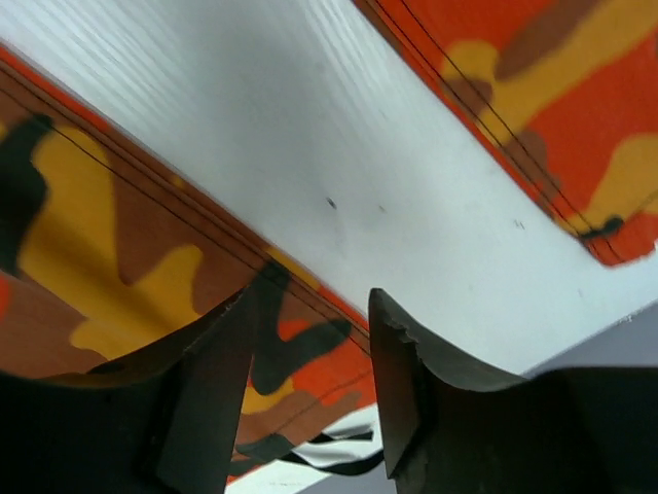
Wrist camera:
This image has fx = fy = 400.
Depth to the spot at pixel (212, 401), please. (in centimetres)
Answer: 9.2 cm
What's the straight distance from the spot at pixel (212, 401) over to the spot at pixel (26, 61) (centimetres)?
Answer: 10.9 cm
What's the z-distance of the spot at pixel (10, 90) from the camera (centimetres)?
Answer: 11.7 cm
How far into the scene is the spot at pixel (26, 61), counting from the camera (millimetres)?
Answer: 114 mm
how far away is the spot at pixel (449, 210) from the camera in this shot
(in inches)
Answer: 6.9 in
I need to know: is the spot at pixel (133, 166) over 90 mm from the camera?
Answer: yes
